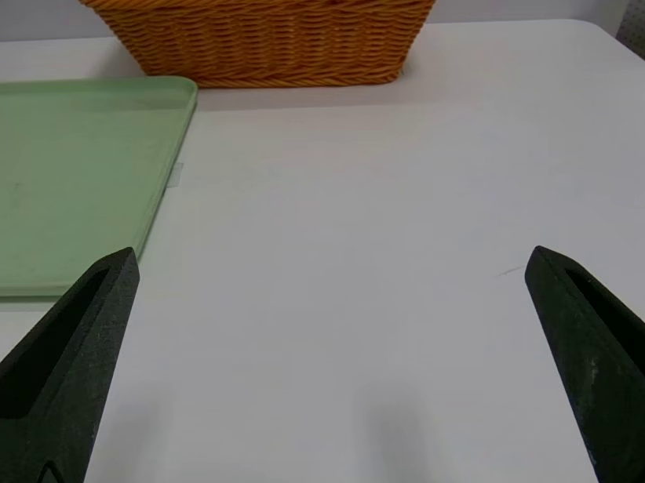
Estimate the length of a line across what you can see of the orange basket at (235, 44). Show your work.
Physical size ≈ 23.7 cm
Opposite edges: (123, 43), (410, 43)
Apparent size = 410 - 123 = 287 px
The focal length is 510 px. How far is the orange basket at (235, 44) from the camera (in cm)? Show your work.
Distance from the camera = focal length × physical size / apparent size = 510 × 23.7 / 287 = 42.1 cm
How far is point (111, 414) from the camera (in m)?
0.215
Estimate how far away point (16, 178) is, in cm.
35.6
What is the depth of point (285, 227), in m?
0.302
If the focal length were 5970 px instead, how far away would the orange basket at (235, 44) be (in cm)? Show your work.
Distance from the camera = focal length × physical size / apparent size = 5970 × 23.7 / 287 = 493.0 cm
